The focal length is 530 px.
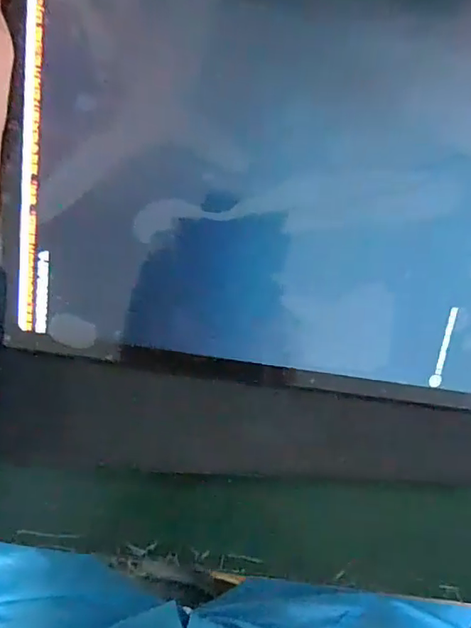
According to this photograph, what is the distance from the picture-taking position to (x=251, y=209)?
238mm

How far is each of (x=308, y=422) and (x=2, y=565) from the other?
304mm

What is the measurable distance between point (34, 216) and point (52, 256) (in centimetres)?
1.6

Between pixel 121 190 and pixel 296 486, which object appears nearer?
pixel 121 190

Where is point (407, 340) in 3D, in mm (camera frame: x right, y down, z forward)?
(81, 13, 246)

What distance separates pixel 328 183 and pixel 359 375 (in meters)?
0.086

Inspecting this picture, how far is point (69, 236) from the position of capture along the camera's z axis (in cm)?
23.0

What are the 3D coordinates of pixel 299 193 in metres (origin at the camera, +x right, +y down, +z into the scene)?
(0.028, -0.049, 0.239)

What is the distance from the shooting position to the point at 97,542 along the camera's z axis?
0.245 metres

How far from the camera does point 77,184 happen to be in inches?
8.88

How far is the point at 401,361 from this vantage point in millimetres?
247

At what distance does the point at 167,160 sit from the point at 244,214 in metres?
0.037

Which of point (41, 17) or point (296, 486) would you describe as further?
point (296, 486)

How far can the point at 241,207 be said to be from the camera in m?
0.238

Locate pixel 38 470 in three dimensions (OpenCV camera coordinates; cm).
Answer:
(-9.1, 7.3, 24.4)

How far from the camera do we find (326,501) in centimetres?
26.6

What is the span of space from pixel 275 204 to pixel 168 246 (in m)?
0.049

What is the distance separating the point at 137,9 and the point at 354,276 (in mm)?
130

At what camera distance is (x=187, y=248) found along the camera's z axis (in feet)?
0.778

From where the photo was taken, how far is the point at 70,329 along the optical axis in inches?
9.27
